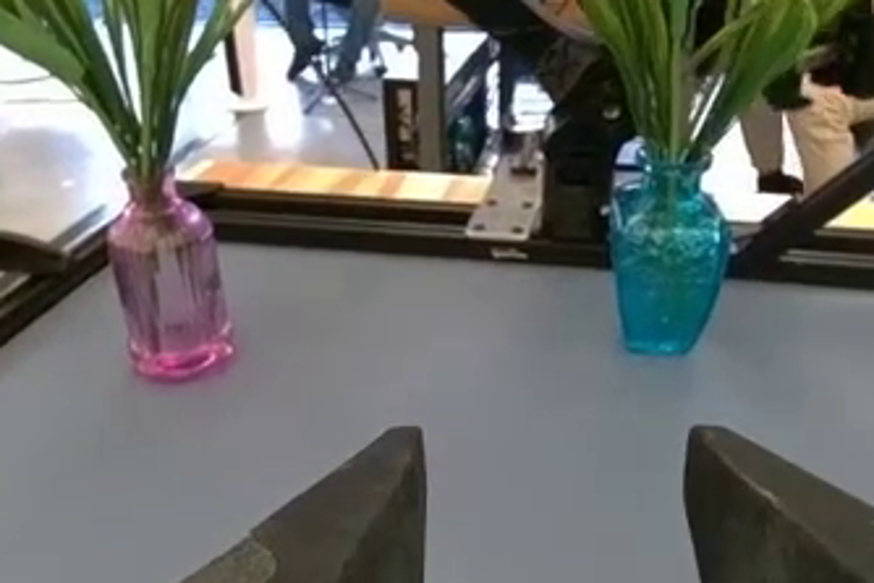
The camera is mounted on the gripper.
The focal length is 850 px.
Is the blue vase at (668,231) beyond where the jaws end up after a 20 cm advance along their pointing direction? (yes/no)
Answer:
yes
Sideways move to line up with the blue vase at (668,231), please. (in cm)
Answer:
right 10.1 cm
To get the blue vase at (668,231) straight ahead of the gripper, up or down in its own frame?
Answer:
down
